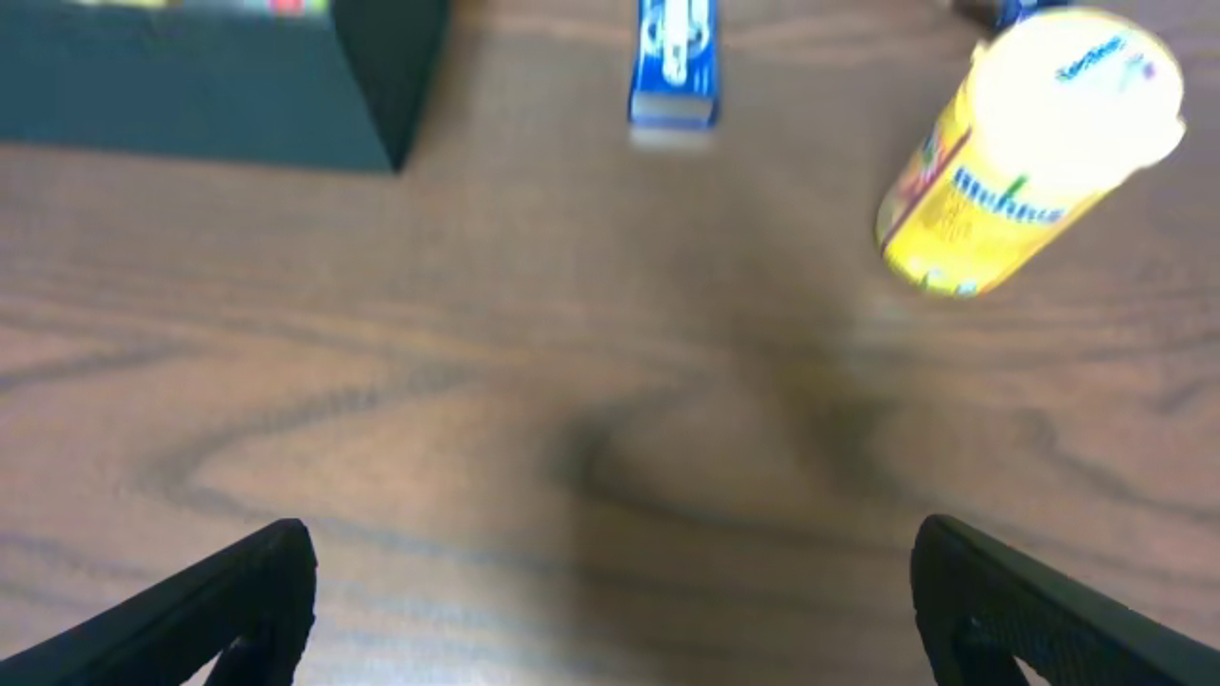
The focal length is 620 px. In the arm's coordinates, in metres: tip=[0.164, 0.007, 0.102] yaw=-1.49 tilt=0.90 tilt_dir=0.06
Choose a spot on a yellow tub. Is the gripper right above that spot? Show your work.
Yellow tub: pixel (1030, 153)
Where the gripper would land: (596, 614)
Gap right in the picture: about 0.126 m
Gap up in the picture: about 0.120 m
Picture right, in the arm's axes = (cos(yaw), sin(yaw)) = (cos(-1.49), sin(-1.49)) = (0.081, -0.997)
Picture up, in the arm's axes = (-sin(yaw), cos(yaw)) = (0.997, 0.081)
Move = gap right * picture right + gap up * picture up = 0.126 * (0.081, -0.997) + 0.120 * (0.997, 0.081) = (0.130, -0.116) m
Target = tip + move = (0.164, 0.007) + (0.130, -0.116) = (0.294, -0.109) m
Distance to move = sqrt(0.130^2 + (-0.116)^2) = 0.174 m
Lined up (within 0.02 m)? 0.174 >= 0.02, so no
